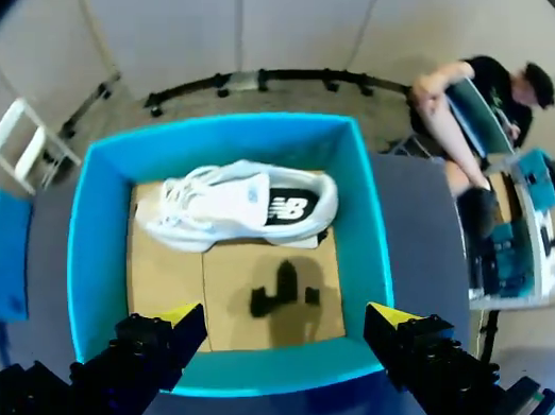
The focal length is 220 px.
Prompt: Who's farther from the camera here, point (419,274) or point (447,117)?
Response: Point (447,117), it's more distant.

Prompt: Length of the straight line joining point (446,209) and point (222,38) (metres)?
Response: My estimate is 1.47 metres.

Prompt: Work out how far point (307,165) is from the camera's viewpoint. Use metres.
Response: 0.37 metres or so.

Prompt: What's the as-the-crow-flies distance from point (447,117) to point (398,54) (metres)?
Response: About 1.14 metres.

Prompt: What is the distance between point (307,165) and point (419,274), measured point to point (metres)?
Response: Estimated: 0.29 metres.

